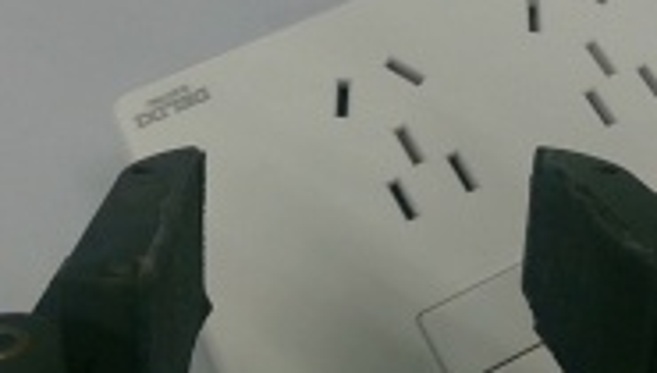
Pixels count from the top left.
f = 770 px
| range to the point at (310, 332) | 13.3 cm. |
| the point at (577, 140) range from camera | 14.9 cm. |
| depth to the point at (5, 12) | 18.0 cm. |
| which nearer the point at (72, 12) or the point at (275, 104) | The point at (275, 104). |
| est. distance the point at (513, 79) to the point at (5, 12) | 11.9 cm. |
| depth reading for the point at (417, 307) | 13.6 cm. |
